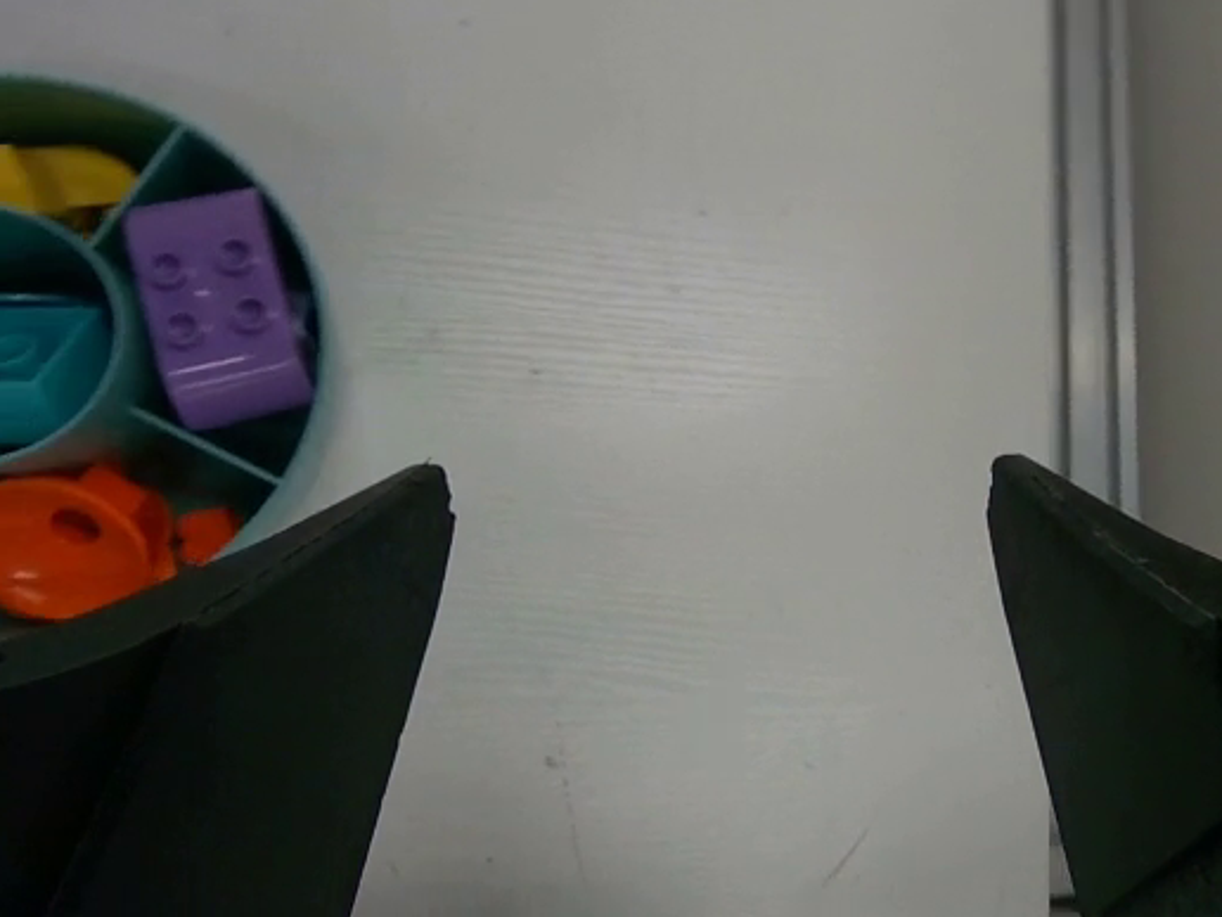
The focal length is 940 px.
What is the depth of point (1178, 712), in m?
0.08
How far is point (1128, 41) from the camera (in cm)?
52.1
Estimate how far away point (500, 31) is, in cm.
38.6
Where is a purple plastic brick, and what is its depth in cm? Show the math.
Position in the image: (202, 252)
Edge pixels: (186, 199), (246, 418)
Size in pixels = √((246 - 186)² + (418 - 199)²) = 227 px
Physical size ≈ 6.0 cm
Depth = focal length · physical size / size in pixels = 940 · 6.0 / 227 = 24.8 cm
